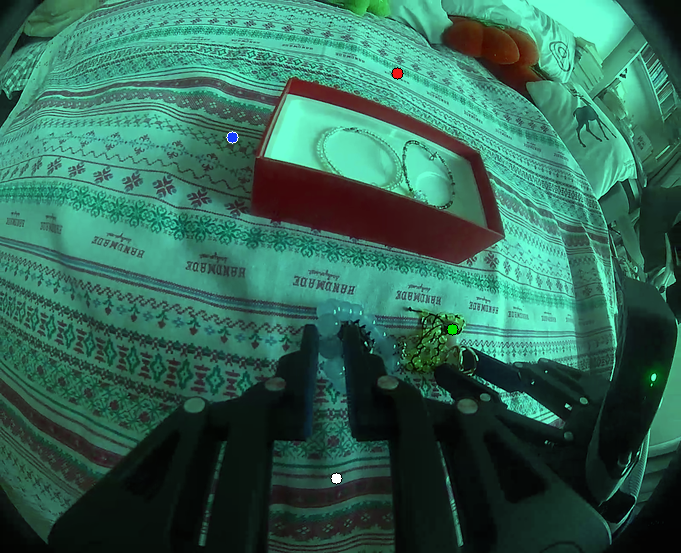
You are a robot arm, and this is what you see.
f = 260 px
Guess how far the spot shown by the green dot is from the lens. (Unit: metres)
Close to 0.179 metres.
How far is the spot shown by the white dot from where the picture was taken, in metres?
About 0.115 metres.
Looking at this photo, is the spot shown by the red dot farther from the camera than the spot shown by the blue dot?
yes
